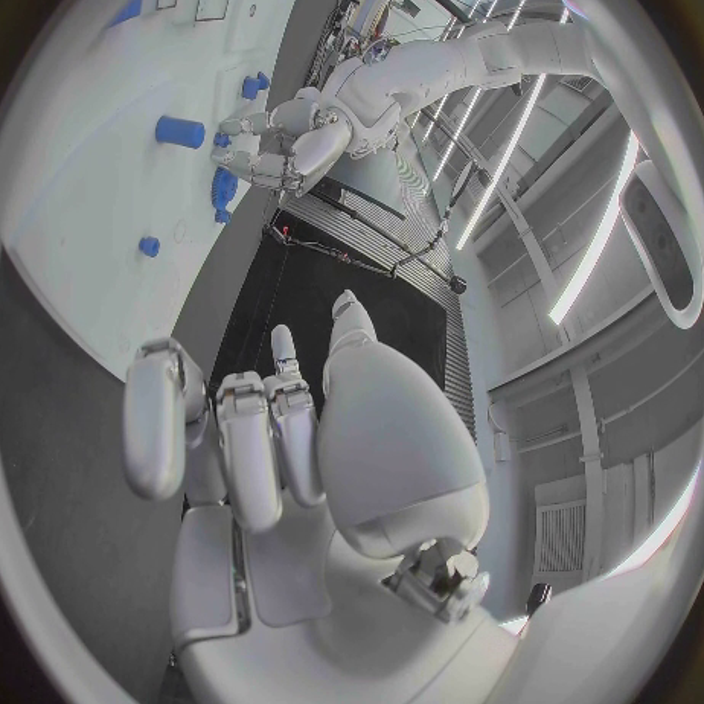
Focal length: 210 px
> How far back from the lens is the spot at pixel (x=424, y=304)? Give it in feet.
4.4 ft
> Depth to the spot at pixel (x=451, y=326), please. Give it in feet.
5.2 ft
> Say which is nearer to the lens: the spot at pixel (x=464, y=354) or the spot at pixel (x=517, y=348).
the spot at pixel (x=464, y=354)
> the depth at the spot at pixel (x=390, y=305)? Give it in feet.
3.9 ft
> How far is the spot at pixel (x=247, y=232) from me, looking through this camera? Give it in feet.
1.6 ft
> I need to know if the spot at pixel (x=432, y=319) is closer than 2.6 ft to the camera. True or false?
false
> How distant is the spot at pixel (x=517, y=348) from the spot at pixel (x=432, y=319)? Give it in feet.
5.6 ft
